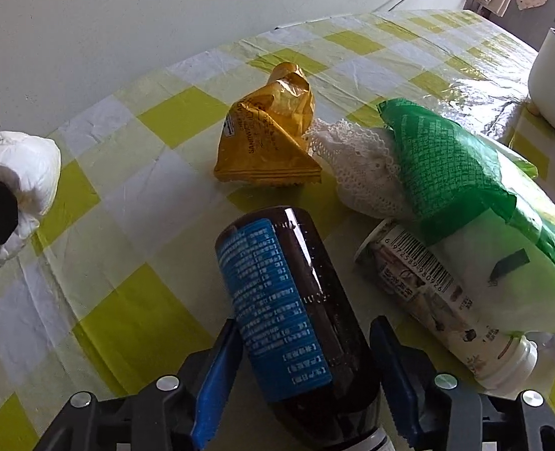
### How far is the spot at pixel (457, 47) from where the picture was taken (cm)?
about 35.7 cm

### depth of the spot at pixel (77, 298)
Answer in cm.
about 13.5 cm

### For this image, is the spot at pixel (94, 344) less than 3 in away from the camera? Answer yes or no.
no

